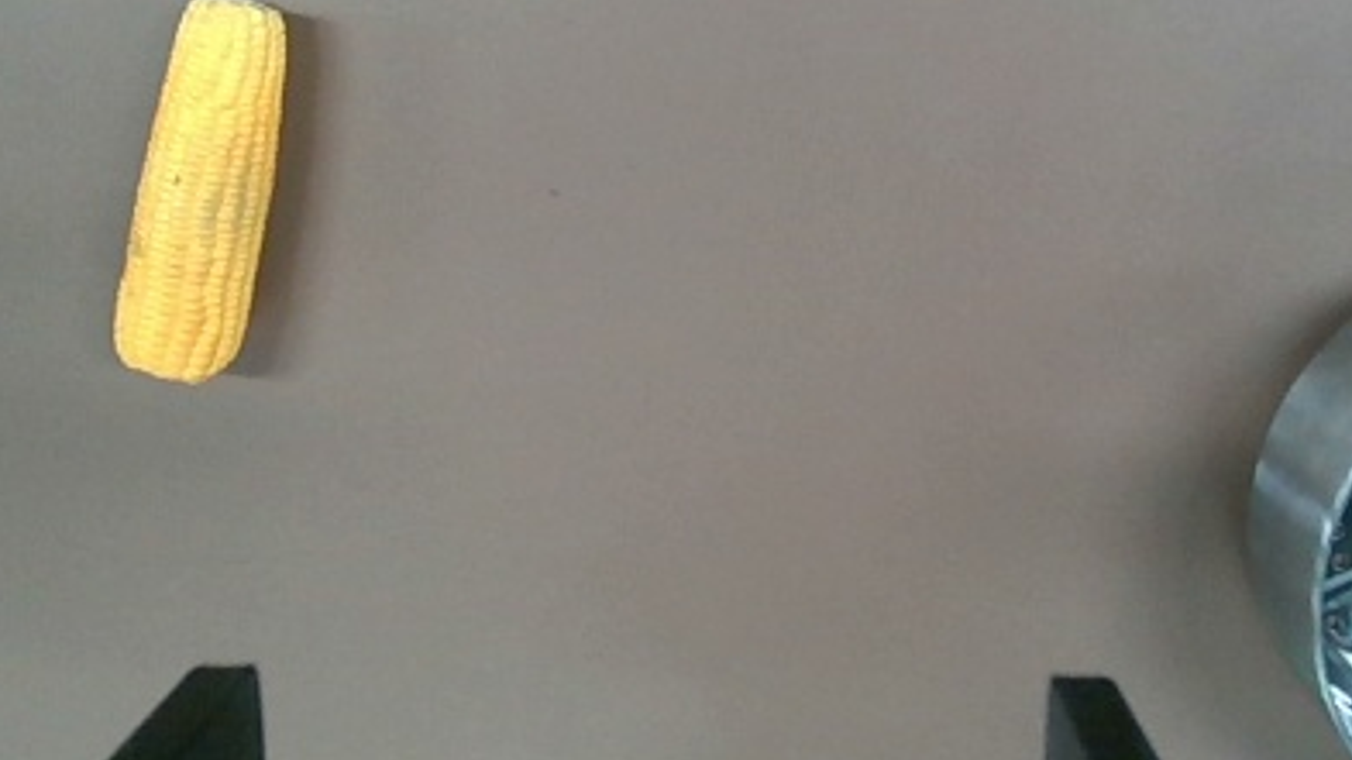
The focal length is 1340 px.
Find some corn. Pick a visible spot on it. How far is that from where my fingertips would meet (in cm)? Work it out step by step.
Where the fingertips would meet: at (667, 706), depth ≈ 16.4 cm
Corn: at (215, 132), depth ≈ 50.3 cm
Forward = object depth - fingertip depth = 50.3 - 16.4 = 33.9 cm
Right of the fingertips ≈ -19.4 cm
Down from the fingertips ≈ -9.4 cm
Distance = sqrt(forward^2 + right^2 + down^2) = sqrt(33.9^2 + (-19.4)^2 + (-9.4)^2) = 40.2 cm
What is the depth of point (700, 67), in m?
0.535
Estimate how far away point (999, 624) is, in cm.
57.8
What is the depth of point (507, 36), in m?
0.535
